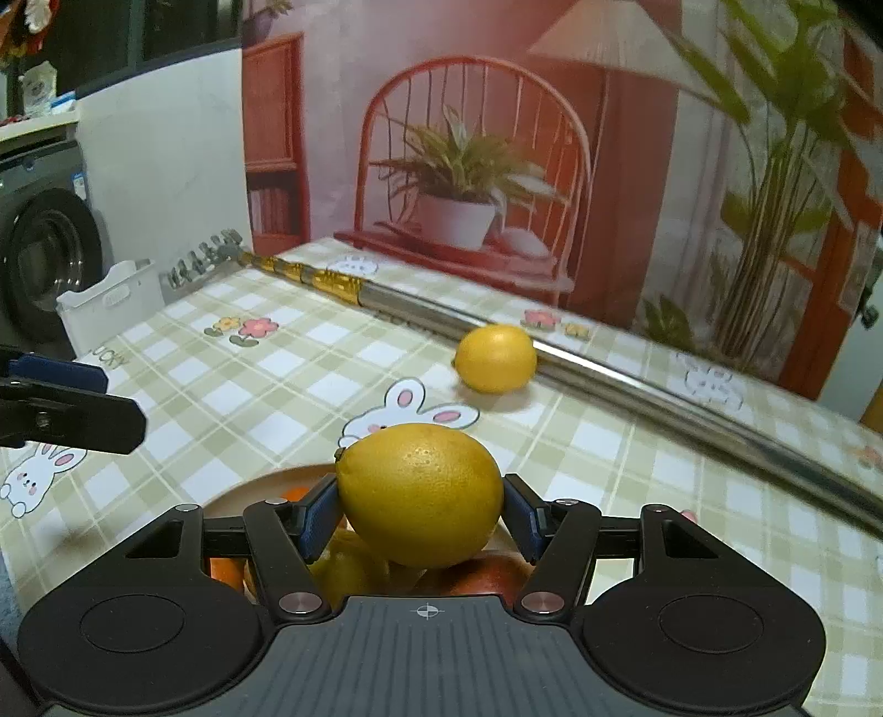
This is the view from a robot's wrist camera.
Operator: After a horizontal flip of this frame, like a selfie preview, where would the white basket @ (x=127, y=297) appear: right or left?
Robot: Right
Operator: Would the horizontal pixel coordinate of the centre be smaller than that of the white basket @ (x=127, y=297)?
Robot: No
